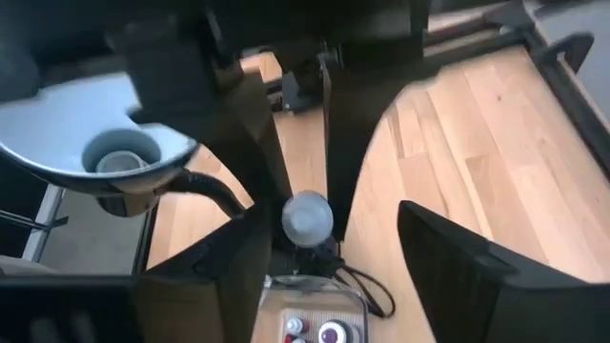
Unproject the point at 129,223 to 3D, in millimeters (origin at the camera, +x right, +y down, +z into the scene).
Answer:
(-1073, 323, 1903)

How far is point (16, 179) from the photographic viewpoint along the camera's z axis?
210.9 centimetres

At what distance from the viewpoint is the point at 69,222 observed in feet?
6.953

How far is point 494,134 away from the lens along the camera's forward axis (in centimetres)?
46.1

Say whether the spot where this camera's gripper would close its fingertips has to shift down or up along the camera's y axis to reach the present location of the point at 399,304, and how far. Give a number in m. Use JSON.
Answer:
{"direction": "down", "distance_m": 0.154}

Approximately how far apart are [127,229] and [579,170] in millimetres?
2099

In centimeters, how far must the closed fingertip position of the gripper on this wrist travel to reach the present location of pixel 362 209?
37.9

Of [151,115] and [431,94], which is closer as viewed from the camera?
[151,115]

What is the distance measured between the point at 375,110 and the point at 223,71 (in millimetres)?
47

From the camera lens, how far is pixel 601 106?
0.416m

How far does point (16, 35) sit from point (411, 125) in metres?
0.510

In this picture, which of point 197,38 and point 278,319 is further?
point 278,319

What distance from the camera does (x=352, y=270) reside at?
16.84 inches

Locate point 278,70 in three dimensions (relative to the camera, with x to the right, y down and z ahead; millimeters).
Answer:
(-52, -220, 680)

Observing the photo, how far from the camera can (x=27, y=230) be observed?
2101 millimetres

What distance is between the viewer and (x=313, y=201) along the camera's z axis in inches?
4.11

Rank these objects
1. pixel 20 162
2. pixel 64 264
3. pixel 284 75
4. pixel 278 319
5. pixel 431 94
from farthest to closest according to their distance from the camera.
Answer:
pixel 64 264, pixel 284 75, pixel 431 94, pixel 278 319, pixel 20 162

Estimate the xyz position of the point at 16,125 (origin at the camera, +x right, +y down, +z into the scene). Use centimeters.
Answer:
(-17.0, -2.7, 18.3)

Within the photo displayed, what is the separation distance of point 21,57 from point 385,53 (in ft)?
0.303

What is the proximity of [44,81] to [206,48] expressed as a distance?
42mm

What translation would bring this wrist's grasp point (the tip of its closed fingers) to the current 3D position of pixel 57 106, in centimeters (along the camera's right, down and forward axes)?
(-18.4, -6.5, 10.8)

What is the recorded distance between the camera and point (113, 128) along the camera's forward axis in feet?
0.838

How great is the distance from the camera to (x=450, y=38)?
0.559 metres

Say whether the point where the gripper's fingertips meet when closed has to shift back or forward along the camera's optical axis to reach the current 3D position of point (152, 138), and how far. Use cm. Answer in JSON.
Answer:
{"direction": "forward", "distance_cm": 15.5}

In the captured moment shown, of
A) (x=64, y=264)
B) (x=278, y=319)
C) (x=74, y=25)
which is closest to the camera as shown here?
(x=74, y=25)

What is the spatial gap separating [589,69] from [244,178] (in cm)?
58.4
